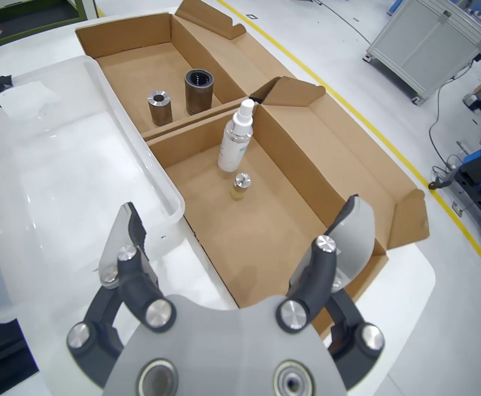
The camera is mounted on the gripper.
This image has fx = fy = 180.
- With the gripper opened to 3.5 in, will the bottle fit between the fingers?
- Yes
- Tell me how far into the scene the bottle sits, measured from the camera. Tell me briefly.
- Maybe 10.0 in.
